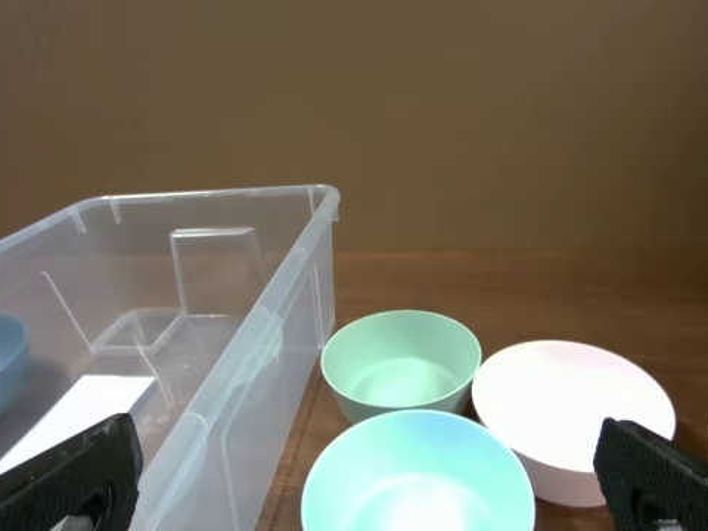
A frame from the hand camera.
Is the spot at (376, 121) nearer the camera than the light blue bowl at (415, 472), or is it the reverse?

light blue bowl at (415, 472)

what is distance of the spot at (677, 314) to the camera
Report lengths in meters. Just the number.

0.438

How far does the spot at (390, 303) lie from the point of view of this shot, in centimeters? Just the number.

52.2

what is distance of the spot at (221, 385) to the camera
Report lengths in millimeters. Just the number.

206

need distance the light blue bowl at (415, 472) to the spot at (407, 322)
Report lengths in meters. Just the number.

0.134

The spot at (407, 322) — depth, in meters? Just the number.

0.408

